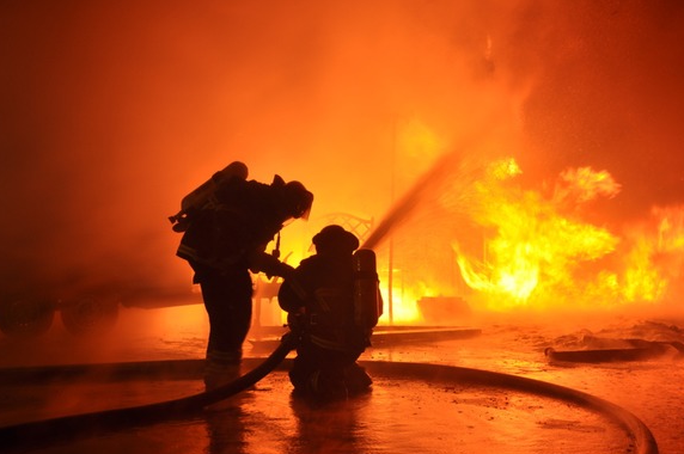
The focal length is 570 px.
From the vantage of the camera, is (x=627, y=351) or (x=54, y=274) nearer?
(x=627, y=351)

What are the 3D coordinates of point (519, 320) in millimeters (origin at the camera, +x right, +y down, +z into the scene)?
(5708, 3017, 18311)

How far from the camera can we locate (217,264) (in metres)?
4.79

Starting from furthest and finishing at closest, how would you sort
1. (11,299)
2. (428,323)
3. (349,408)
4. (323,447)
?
(428,323) > (11,299) > (349,408) > (323,447)

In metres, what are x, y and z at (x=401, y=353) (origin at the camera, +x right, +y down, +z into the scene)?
(0.95, 2.01, 9.12)

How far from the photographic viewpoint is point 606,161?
73.3 feet

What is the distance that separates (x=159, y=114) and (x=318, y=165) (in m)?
7.11

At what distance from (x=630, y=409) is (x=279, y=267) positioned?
10.1 feet

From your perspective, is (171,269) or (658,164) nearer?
(171,269)

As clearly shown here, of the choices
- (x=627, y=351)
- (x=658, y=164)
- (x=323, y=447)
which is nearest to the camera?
(x=323, y=447)

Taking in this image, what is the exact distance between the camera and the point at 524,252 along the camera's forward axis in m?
21.3

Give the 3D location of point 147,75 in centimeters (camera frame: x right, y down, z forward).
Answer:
(-460, -358, 1371)

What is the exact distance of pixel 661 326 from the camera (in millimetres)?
12299

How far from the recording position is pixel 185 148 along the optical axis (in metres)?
14.3

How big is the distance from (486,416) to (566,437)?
728 millimetres

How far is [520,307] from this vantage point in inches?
898

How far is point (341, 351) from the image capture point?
188 inches

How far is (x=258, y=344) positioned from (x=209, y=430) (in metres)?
5.72

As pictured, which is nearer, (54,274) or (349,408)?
(349,408)

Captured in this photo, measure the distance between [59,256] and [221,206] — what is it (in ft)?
28.8

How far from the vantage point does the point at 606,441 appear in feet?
11.4

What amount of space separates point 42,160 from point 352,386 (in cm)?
1045

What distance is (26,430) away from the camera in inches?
134
